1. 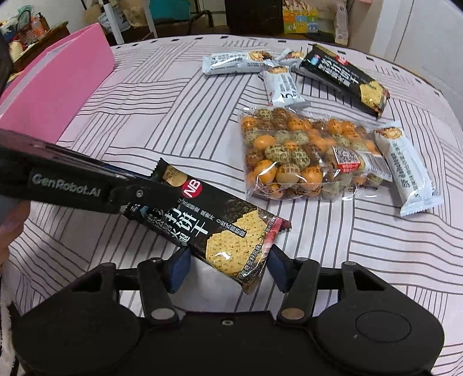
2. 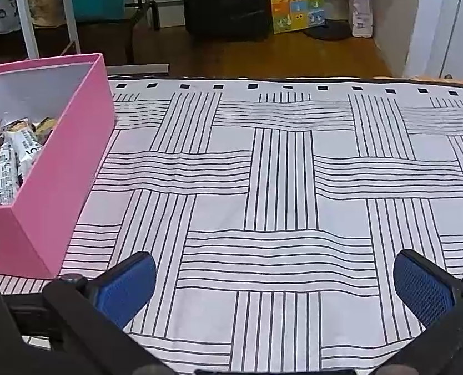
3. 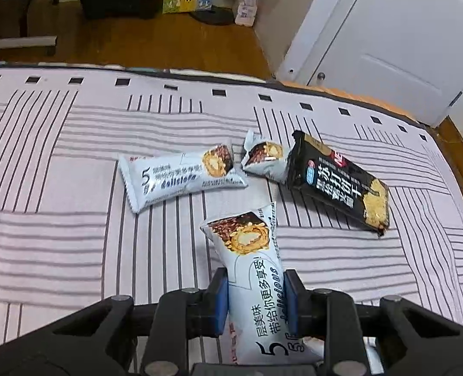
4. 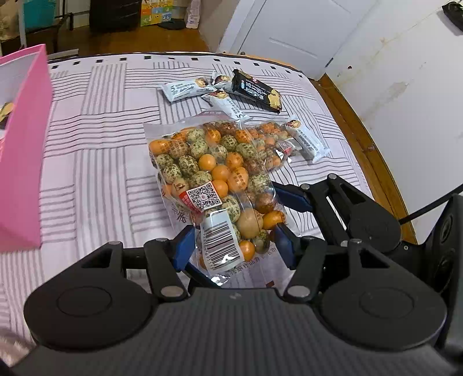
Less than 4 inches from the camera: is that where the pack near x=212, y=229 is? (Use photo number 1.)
no
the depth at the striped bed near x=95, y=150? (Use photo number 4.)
roughly 10.4 inches
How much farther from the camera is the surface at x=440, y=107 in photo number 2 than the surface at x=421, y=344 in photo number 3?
20.3 inches
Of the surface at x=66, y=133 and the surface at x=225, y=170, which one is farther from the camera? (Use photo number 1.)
the surface at x=66, y=133
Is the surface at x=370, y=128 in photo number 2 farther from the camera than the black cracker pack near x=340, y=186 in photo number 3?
yes
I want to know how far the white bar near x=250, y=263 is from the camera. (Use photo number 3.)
roughly 5.6 inches
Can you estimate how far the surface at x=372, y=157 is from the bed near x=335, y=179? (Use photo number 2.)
roughly 2.6 inches
